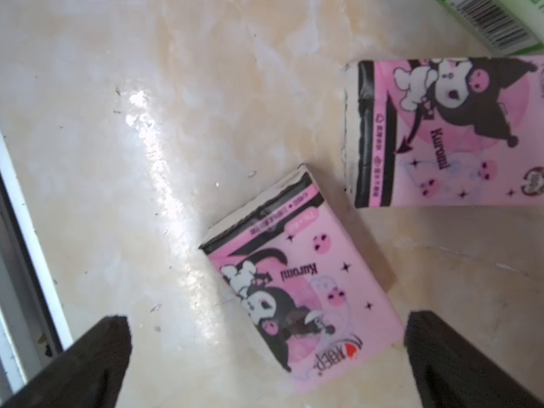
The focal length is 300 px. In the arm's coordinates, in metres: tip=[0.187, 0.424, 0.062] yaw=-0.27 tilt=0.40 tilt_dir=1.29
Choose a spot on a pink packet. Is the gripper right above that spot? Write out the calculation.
Pink packet: at (281, 250)
Going straight down, the gripper lands at: (262, 296)
Offset right in the picture ≈ 0.007 m
Offset up in the picture ≈ 0.019 m
Picture right, in the arm's axes = (cos(yaw), sin(yaw)) = (cos(-0.27), sin(-0.27)) = (0.964, -0.267)
Picture up, in the arm's axes = (-sin(yaw), cos(yaw)) = (0.267, 0.964)
Move = offset right × picture right + offset up × picture up = 0.007 × (0.964, -0.267) + 0.019 × (0.267, 0.964) = (0.012, 0.016) m
Target = tip + move = (0.187, 0.424) + (0.012, 0.016) = (0.199, 0.440) m
Length of the move = √(0.012² + 0.016²) = 0.02000 m
Lined up (within 0.02 m)? 0.02000 ≥ 0.02, so no
